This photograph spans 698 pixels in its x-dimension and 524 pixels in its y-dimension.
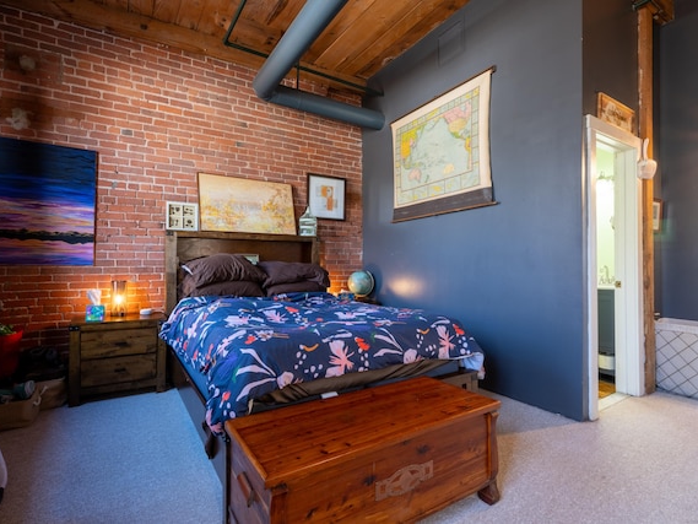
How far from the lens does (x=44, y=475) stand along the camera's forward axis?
1.75 meters

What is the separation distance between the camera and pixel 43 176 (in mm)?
2923

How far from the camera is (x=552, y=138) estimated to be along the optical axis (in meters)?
2.67

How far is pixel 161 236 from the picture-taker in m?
3.44

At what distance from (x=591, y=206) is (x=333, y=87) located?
3293 mm

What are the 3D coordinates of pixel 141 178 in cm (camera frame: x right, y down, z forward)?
(-198, -79, 335)

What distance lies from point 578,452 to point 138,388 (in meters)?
3.11

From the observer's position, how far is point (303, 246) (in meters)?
4.20

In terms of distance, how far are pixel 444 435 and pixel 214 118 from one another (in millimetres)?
3651

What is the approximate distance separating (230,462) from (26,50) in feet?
12.2

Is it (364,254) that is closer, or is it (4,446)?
(4,446)

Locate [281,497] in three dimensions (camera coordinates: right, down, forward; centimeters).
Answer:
(-21, 71, 108)

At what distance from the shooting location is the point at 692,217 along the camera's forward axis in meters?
3.35

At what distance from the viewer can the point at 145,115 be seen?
3376 millimetres

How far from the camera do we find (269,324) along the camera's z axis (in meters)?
2.08

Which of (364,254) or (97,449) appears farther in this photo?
(364,254)

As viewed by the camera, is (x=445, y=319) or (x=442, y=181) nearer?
(x=445, y=319)

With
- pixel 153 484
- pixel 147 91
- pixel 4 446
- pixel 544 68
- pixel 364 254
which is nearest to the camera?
pixel 153 484

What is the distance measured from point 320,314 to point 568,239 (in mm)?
1808

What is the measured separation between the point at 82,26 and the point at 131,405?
332cm

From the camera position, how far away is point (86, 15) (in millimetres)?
3040

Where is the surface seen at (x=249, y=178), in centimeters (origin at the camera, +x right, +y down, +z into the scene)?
(-111, -93, 395)

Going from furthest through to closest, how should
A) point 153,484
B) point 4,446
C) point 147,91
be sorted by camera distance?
point 147,91 > point 4,446 > point 153,484
